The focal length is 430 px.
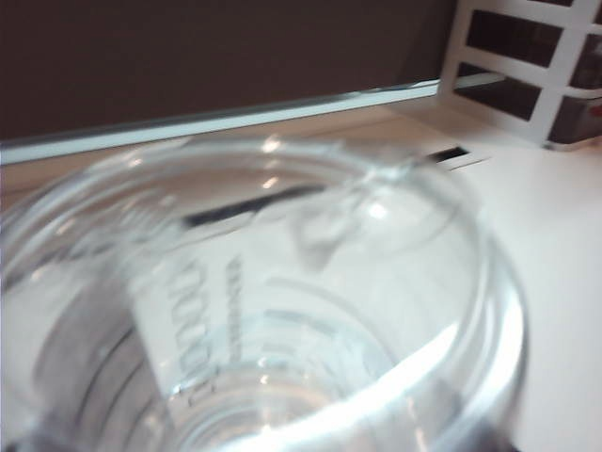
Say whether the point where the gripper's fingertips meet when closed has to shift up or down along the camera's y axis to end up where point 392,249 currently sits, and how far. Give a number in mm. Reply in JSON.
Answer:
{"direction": "up", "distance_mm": 25}

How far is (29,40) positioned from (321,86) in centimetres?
23.5

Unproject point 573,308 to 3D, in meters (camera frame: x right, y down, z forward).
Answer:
(0.138, 0.042, 0.224)

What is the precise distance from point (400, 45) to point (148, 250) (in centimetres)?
32.4

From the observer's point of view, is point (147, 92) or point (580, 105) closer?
point (147, 92)

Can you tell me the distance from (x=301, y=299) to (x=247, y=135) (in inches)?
8.25

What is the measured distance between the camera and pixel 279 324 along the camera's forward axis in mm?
203

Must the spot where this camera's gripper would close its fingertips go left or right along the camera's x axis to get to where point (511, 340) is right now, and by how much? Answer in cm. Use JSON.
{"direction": "right", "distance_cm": 10.5}

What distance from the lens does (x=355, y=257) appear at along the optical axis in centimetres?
25.1

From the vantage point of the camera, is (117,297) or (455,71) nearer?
(117,297)

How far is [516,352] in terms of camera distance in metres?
0.196

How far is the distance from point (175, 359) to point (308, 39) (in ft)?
0.979

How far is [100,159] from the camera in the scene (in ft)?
1.072

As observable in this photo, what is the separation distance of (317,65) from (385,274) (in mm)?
237

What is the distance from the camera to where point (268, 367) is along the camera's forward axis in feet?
0.598

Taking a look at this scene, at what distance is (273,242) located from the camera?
10.20 inches

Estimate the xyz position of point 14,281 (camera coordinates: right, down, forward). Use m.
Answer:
(-0.148, 0.027, 0.215)

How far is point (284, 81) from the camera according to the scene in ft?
1.265

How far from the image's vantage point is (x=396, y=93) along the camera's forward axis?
47.0 centimetres

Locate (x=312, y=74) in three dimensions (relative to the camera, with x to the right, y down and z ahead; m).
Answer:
(0.004, -0.141, 0.397)

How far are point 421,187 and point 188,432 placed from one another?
23.4 centimetres

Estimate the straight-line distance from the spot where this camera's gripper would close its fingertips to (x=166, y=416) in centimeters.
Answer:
8.8

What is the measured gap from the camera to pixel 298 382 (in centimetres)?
17.7

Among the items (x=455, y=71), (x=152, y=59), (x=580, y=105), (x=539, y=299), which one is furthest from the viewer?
(x=455, y=71)

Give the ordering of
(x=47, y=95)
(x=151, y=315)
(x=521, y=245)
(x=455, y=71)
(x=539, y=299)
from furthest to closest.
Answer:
1. (x=455, y=71)
2. (x=47, y=95)
3. (x=521, y=245)
4. (x=539, y=299)
5. (x=151, y=315)

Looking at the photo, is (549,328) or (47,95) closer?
(549,328)

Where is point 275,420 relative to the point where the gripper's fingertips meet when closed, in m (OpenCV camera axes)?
(-0.003, 0.035, 0.067)
